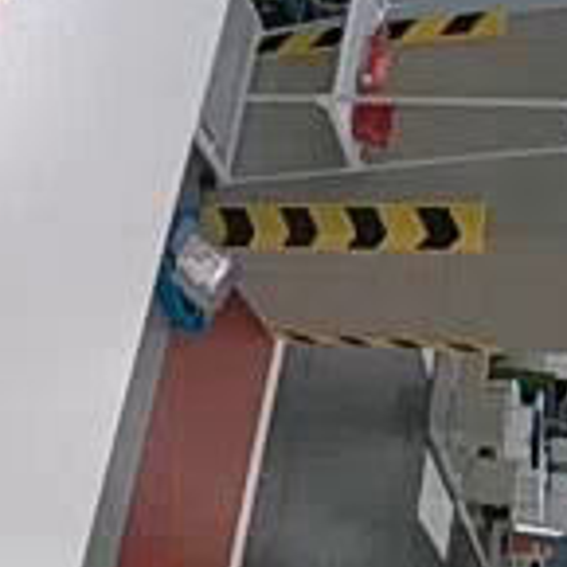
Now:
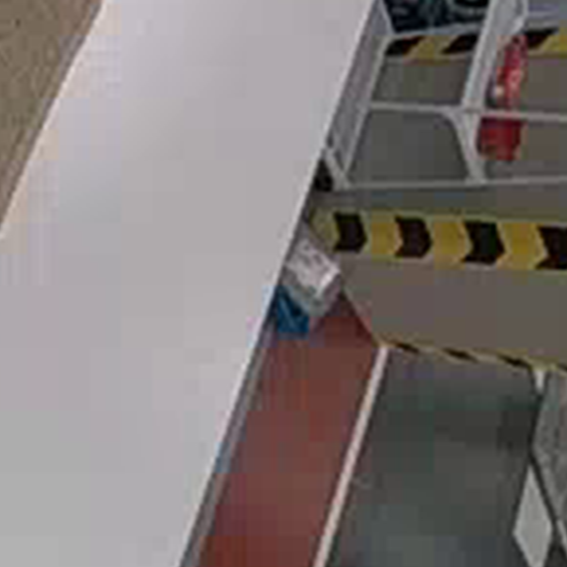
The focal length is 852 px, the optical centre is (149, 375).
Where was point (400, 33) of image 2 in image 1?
[270, 29]
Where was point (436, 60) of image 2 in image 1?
[306, 54]
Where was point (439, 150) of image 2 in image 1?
[316, 139]
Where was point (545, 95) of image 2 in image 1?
[411, 83]
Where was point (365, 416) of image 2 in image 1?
[268, 410]
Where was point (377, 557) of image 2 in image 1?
[290, 549]
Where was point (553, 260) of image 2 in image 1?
[432, 239]
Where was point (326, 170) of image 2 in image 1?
[209, 166]
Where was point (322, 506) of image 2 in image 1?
[233, 502]
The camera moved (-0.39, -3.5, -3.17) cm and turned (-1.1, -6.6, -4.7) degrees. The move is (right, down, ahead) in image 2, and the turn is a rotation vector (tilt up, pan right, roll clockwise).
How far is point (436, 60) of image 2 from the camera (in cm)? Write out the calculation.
Same point in image 1: (306, 54)
Lens distortion: small
Corrected for the turn = (306, 54) rotated by (1.1, 6.6, 4.7) degrees = (439, 44)
Disparity in y = 44 − 60 = -16 px
Pixels from centre = 44 − 375 = -331 px
Depth = (focal length × move down − pixels from centre × move ahead) ÷ disparity = (852 × (-3.5) − (-331) × (-3.17)) ÷ (-16) = (-2982 − 1049.27) ÷ (-16) = -4031.27 ÷ (-16) = 252.0 cm
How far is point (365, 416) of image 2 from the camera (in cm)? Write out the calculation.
Same point in image 1: (268, 410)
Lens distortion: small
Corrected for the turn = (268, 410) rotated by (1.1, 6.6, 4.7) degrees = (367, 408)
Disparity in y = 408 − 416 = -8 px, too small to triangulate
Estimated depth ≈ 322.1 cm
